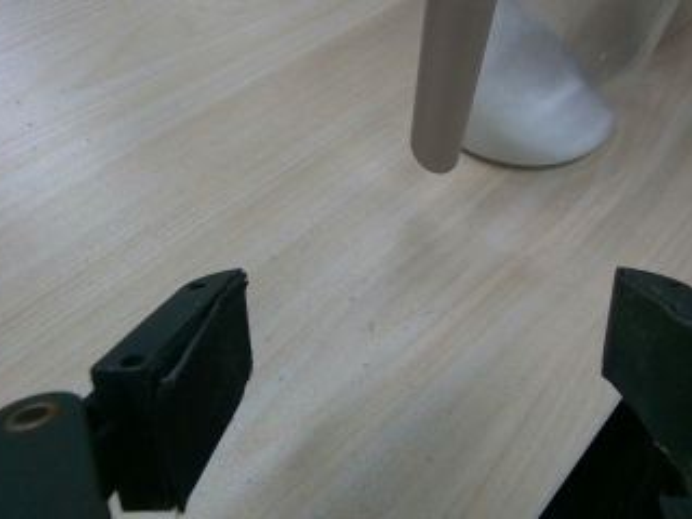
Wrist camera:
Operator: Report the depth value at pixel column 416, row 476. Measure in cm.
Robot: about 12.2cm
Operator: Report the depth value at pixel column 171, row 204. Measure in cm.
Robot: about 18.0cm
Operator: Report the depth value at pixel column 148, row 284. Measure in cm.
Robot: about 16.2cm
